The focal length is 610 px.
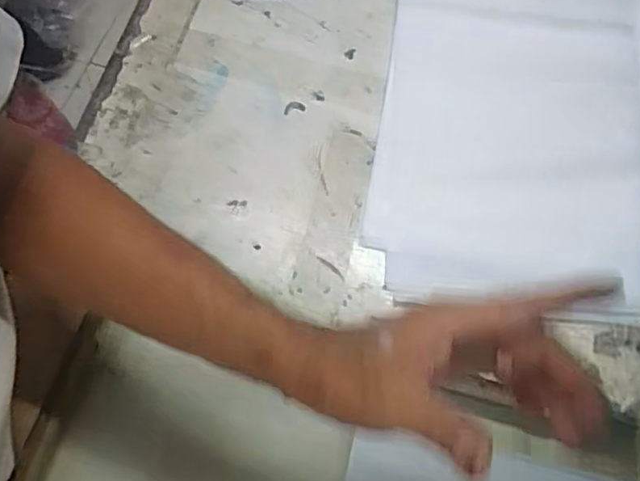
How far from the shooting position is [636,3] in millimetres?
638

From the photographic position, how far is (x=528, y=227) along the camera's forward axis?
0.563 m

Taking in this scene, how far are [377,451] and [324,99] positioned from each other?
32.7cm

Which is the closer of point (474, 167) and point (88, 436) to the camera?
point (88, 436)

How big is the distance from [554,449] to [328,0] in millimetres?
487

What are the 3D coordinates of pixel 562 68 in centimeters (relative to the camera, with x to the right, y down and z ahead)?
(25.4, -18.3, 62.4)

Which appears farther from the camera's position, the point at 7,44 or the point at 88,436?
the point at 88,436

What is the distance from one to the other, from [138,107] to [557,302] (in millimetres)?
442

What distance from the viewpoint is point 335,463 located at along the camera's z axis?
0.535 meters

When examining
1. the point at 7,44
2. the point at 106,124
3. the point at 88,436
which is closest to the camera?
the point at 7,44

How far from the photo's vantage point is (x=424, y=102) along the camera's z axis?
2.005 feet

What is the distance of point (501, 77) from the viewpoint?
62.0 centimetres

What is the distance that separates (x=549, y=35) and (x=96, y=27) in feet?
3.686

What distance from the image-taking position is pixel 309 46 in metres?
0.632

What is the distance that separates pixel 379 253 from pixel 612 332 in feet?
0.678

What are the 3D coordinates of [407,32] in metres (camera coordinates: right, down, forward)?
(0.095, -0.226, 0.633)

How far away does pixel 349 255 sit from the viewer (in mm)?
564

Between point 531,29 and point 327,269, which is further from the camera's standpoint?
point 531,29

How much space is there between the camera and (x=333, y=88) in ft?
2.008

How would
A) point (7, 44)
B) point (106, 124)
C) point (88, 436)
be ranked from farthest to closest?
point (106, 124)
point (88, 436)
point (7, 44)

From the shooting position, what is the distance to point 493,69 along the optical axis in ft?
2.048

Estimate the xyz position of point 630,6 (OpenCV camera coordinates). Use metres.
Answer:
(0.334, -0.254, 0.636)

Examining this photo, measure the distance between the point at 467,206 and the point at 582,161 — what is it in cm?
12.4
